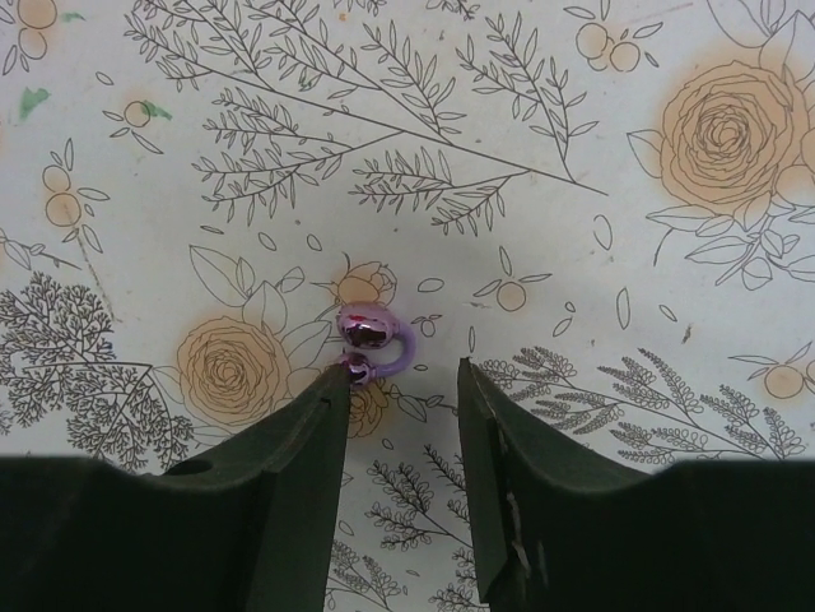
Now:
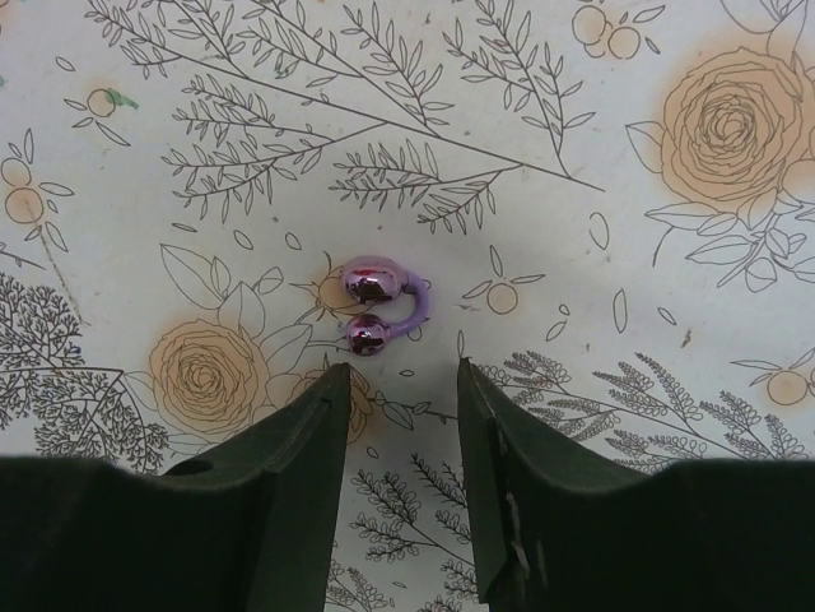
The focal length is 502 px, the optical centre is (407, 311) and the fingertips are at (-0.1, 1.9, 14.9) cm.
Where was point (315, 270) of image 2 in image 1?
[334, 270]
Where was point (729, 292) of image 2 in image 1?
[726, 290]
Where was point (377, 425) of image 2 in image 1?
[392, 417]
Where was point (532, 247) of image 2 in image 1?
[540, 248]
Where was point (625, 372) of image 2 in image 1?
[629, 367]
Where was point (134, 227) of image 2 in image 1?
[165, 229]
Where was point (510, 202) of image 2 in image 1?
[518, 205]
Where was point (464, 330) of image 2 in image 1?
[475, 327]
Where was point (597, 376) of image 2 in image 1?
[602, 371]
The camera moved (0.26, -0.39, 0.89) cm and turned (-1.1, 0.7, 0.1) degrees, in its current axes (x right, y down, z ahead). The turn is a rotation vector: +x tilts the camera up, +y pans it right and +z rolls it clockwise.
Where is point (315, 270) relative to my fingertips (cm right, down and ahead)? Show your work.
In image 1: (334, 270)
Lens distortion: small
With the camera's turn undone = (334, 270) rotated by (1.1, -0.7, -0.1) degrees = (328, 260)
Parallax in x = 328 - 315 = 13 px
Pixels from centre = 328 - 407 = -79 px
Depth = (focal length * move right - pixels from centre * move ahead) / parallax = (502 * 0.26 - (-79) * 0.89) / 13 = (130.52 - (-70.31)) / 13 = 200.83 / 13 = 15.4 cm
Right of the camera = (x - centre x) * depth / focal length = (315 - 407) * 15.4 / 502 = -2.8 cm
Down from the camera = (y - centre y) * depth / focal length = (270 - 311) * 15.4 / 502 = -1.3 cm
From the fingertips = (right, down, depth) - fingertips = (-2.8, -1.3, 15.4) - (-0.1, 1.9, 14.9) = (-2.7, -3.2, 0.5) cm
Between the fingers? no
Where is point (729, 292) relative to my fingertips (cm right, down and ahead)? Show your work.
In image 1: (726, 290)
Lens distortion: small
With the camera's turn undone = (726, 290) rotated by (1.1, -0.7, -0.1) degrees = (718, 280)
Parallax in y = 280 - 292 = -12 px
Pixels from centre = 280 - 311 = -31 px
Depth = (focal length * move down - pixels from centre * move ahead) / parallax = (502 * (-0.39) - (-31) * 0.89) / (-12) = (-195.78 - (-27.59)) / (-12) = -168.19 / (-12) = 14.0 cm
Right of the camera = (x - centre x) * depth / focal length = (729 - 407) * 14.0 / 502 = 9.0 cm
Down from the camera = (y - centre y) * depth / focal length = (292 - 311) * 14.0 / 502 = -0.5 cm
From the fingertips = (right, down, depth) - fingertips = (9.0, -0.5, 14.0) - (-0.1, 1.9, 14.9) = (9.1, -2.4, -0.9) cm
Between the fingers? no
